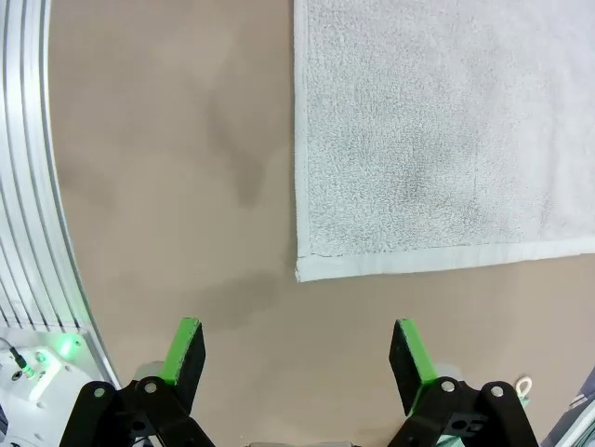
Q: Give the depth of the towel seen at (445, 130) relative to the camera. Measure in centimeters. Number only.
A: 17.7
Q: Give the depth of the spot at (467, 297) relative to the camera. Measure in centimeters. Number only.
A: 22.6
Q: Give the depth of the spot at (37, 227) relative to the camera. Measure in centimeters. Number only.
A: 31.1
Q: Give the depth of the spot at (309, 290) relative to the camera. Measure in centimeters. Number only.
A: 20.9
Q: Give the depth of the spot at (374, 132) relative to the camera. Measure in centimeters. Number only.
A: 17.5
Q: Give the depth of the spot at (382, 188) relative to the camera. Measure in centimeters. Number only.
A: 18.8
